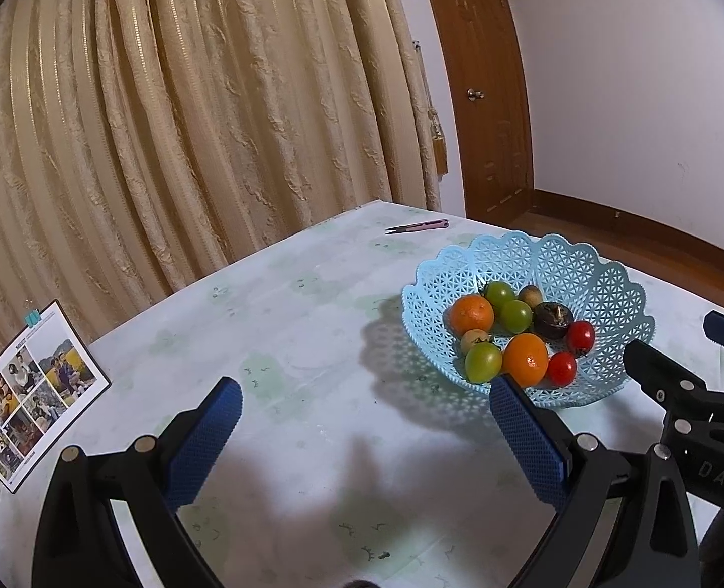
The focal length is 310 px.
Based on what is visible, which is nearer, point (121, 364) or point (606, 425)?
point (606, 425)

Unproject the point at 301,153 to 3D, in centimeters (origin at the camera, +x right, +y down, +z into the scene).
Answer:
(-19.5, -44.8, 90.2)

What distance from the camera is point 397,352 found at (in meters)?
0.28

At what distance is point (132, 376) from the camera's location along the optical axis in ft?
1.05

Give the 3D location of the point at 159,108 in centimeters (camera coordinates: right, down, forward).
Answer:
(-47.4, -42.8, 50.6)

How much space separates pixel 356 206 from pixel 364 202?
4.3 cm

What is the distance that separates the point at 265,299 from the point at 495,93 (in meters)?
1.96

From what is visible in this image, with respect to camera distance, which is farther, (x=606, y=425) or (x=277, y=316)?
(x=277, y=316)

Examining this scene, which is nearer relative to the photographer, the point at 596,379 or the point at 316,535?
the point at 316,535

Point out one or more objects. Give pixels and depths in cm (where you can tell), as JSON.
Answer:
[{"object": "clipped photo card", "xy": [32, 390]}, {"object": "table", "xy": [294, 320], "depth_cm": 35.2}, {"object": "small pink thread snipper", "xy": [418, 227]}]

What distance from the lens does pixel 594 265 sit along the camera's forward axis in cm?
24.0

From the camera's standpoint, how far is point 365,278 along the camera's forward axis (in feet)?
1.30

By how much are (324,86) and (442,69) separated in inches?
31.10

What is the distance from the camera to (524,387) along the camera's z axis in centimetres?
19.7

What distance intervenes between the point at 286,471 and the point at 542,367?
0.20 metres

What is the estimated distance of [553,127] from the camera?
5.839 feet

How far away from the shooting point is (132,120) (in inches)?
20.61

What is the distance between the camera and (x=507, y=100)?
1628 mm
